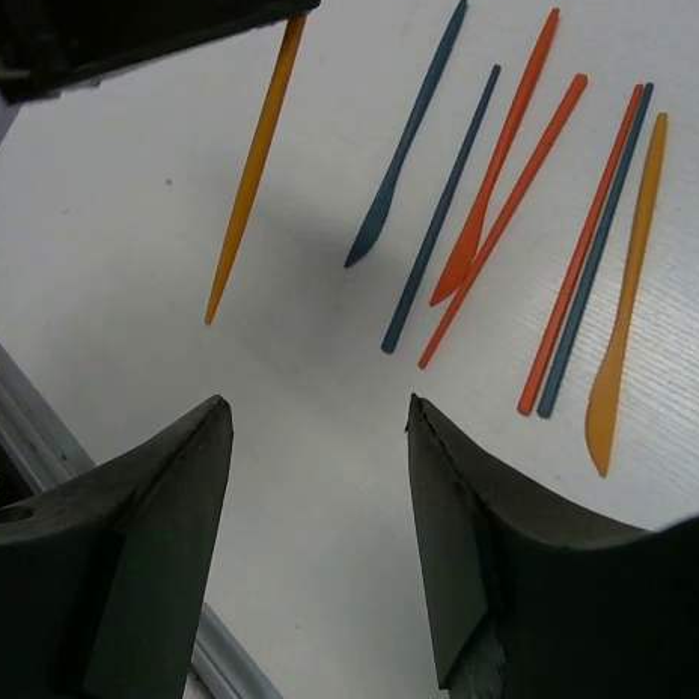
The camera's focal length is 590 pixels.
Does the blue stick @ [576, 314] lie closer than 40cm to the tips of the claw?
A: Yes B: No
A
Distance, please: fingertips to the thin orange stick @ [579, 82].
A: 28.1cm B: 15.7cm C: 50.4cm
A
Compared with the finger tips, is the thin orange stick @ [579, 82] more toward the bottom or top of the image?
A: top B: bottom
A
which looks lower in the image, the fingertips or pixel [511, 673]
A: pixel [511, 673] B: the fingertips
A
